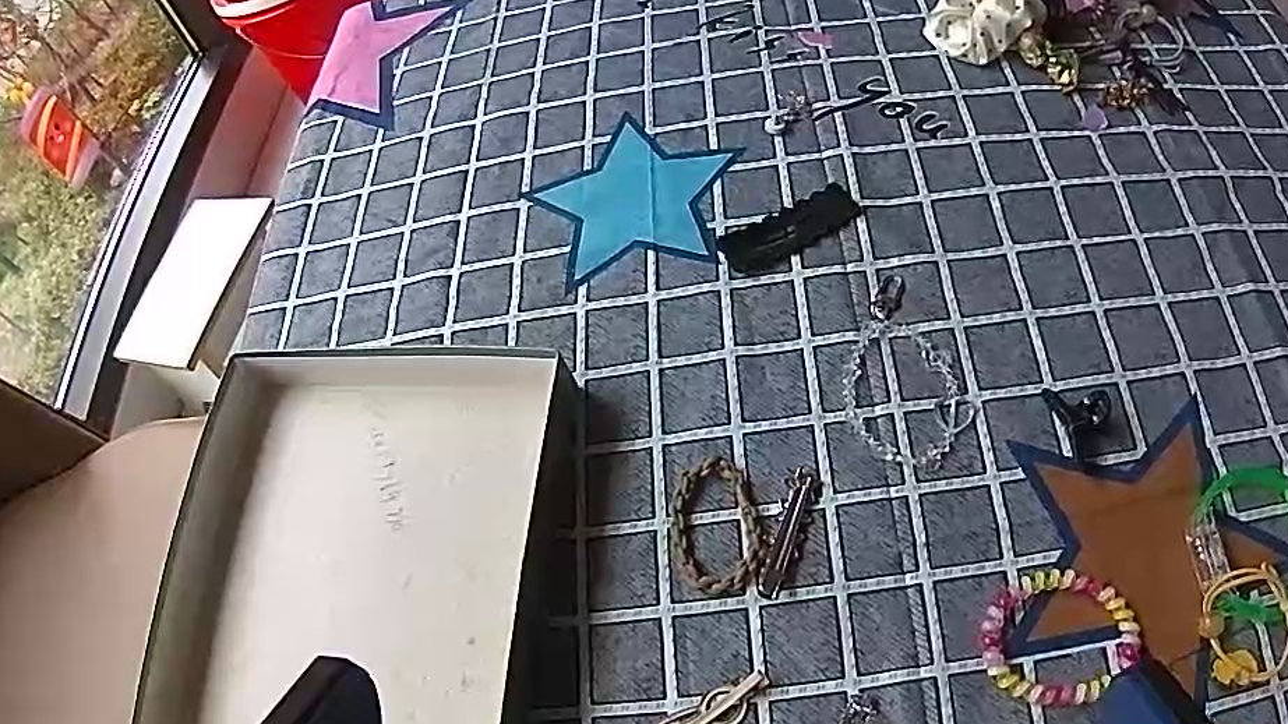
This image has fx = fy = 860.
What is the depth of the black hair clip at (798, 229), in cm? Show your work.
Physical size ≈ 8.3 cm
Edges: (724, 262), (857, 203)
Size in pixels = √((857 − 724)² + (262 − 203)²) = 145 px
Depth = focal length × physical size / size in pixels = 860 × 8.3 / 145 = 49.2 cm
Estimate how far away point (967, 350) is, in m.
0.427
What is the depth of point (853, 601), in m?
0.377
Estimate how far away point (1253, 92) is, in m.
0.498
